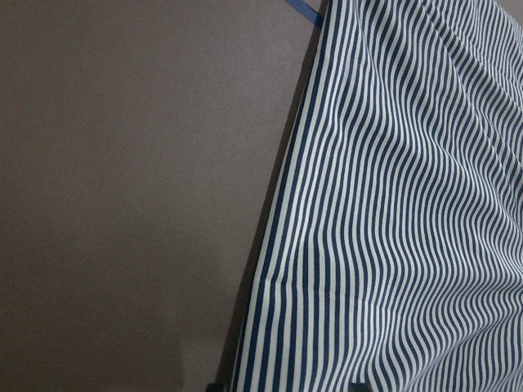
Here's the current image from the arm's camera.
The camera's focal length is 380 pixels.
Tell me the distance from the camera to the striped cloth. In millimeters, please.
approx. 230 millimetres
